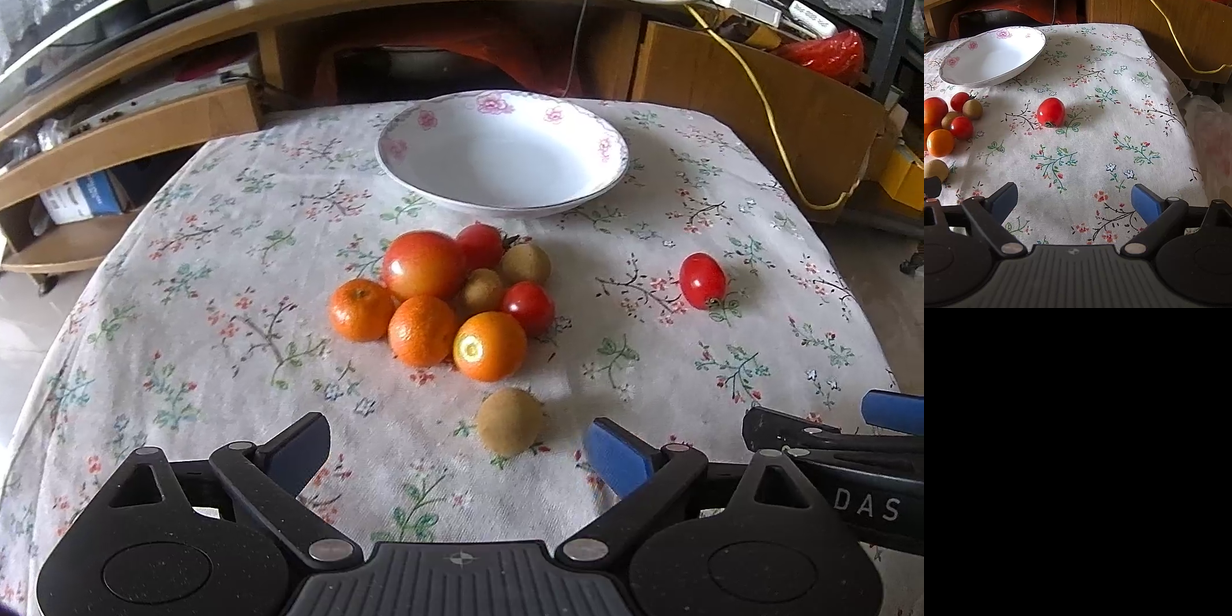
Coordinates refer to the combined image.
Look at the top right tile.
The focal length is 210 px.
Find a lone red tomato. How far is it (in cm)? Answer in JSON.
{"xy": [1051, 112], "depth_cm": 21.6}
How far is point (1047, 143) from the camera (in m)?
0.218
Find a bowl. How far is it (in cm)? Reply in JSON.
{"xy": [993, 56], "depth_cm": 33.2}
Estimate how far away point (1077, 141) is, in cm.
21.7
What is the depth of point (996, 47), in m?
0.347
